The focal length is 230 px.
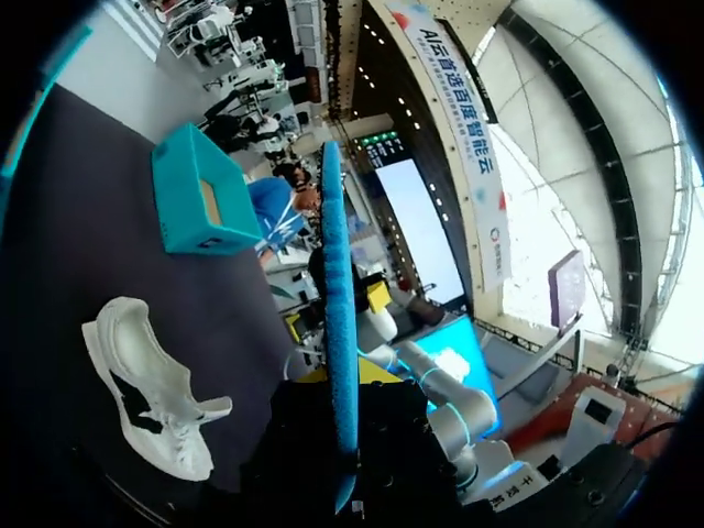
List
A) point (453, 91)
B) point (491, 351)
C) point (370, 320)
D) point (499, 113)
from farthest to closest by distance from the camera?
1. point (453, 91)
2. point (499, 113)
3. point (491, 351)
4. point (370, 320)

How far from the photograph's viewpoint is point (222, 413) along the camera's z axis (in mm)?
194

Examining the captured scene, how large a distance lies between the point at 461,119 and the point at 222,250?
20.892 feet

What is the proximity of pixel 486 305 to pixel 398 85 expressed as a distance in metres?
7.087

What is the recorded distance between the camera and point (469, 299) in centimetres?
619.1

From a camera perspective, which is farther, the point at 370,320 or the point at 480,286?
the point at 480,286

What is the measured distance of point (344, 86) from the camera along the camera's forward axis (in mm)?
6208

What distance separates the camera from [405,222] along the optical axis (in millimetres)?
6499

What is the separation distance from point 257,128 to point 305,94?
9.632ft

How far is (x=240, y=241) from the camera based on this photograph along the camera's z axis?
63.1 centimetres

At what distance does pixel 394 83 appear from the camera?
5412mm

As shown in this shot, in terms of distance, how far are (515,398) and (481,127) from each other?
609.3 cm

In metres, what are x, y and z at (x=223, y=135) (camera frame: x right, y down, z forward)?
(-0.833, -0.886, 1.188)

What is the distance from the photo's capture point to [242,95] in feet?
13.508

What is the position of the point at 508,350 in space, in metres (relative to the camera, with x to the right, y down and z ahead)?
(2.522, 1.279, 2.904)

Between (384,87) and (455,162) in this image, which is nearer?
(455,162)

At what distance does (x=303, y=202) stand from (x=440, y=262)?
578.3 cm

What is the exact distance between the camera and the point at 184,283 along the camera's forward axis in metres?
0.438

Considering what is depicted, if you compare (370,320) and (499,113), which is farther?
(499,113)

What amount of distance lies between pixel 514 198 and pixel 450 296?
3.371m

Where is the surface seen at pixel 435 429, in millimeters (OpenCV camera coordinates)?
(178, 334, 378)

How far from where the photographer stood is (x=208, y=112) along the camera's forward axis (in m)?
1.079

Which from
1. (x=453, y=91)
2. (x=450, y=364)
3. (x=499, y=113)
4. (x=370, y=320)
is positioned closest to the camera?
(x=370, y=320)
